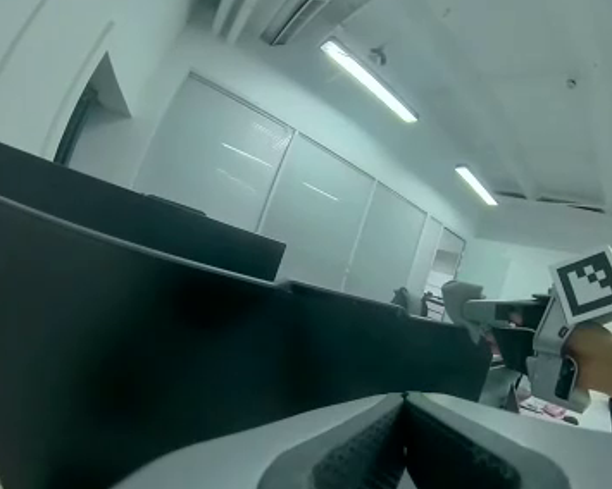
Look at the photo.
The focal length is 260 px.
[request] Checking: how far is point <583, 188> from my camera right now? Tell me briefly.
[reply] It's roughly 2.63 metres from the lens.
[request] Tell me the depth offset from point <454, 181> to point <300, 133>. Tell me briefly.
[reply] Around -1.17 metres, I think.
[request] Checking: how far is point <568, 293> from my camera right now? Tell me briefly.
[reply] I'd say 0.15 metres.
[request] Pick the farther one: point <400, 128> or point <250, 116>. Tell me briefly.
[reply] Point <400, 128> sits farther back.
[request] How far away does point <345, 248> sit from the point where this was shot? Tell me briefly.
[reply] Approximately 3.23 metres.
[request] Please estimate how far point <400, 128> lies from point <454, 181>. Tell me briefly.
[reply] Somewhere around 1.49 metres.
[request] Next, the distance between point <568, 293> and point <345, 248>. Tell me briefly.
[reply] Somewhere around 3.09 metres.
